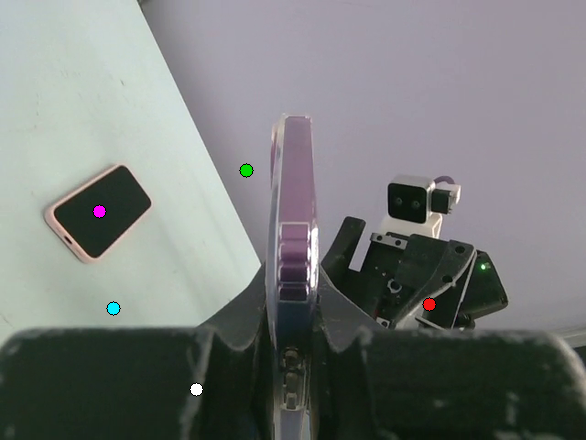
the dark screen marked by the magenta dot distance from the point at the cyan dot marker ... 116 mm
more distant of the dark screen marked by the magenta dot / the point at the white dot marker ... The dark screen marked by the magenta dot
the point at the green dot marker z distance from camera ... 826 mm
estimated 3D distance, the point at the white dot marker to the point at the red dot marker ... 302 mm
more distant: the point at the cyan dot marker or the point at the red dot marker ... The point at the cyan dot marker
